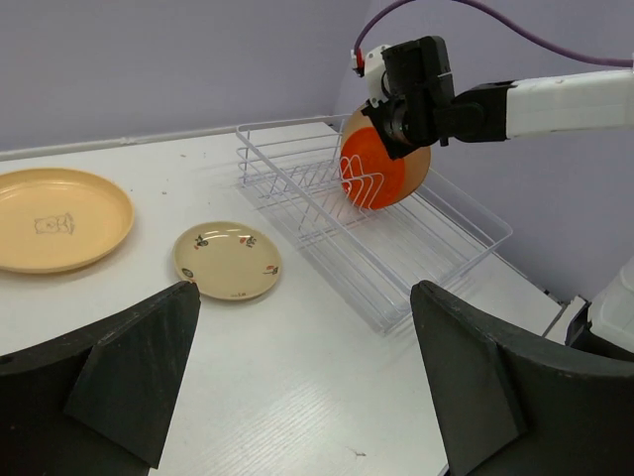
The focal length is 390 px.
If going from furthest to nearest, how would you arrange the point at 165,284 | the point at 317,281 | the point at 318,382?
the point at 317,281, the point at 165,284, the point at 318,382

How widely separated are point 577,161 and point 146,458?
0.807m

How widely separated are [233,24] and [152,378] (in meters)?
0.755

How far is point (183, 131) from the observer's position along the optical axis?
2.569ft

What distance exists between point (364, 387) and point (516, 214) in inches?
20.99

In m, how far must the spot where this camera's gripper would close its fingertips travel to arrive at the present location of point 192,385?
0.322

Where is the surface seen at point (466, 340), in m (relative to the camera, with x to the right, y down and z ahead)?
(0.036, 0.024, 0.095)

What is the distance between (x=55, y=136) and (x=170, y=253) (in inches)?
12.40

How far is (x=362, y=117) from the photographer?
0.724 meters

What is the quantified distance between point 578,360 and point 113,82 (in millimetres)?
749

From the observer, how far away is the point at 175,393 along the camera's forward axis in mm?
128

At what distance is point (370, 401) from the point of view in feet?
1.519

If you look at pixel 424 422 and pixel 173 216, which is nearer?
pixel 424 422

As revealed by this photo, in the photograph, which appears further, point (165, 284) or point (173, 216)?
point (173, 216)

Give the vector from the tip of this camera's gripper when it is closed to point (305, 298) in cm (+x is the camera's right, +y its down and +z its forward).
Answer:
(-1.4, 6.2, 40.0)

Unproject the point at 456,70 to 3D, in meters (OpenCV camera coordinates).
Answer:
(0.283, -0.359, 0.799)

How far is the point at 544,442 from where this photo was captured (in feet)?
0.210

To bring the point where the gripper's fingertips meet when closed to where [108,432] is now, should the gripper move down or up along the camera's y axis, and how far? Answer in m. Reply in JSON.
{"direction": "down", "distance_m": 0.027}

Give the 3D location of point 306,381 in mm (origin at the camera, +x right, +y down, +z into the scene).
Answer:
(-16, 162, 456)

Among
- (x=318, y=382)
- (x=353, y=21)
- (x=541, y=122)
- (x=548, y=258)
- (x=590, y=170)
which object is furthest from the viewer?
(x=353, y=21)

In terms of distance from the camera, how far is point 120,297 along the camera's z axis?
46.1 cm

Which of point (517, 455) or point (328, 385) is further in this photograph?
point (328, 385)

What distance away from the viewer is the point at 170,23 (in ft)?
2.083

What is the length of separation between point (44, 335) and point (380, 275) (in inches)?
17.93

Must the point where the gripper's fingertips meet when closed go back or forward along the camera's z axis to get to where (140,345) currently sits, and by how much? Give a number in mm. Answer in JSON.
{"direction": "back", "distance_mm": 46}

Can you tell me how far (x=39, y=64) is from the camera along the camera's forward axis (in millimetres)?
554

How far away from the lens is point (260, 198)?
0.687 m
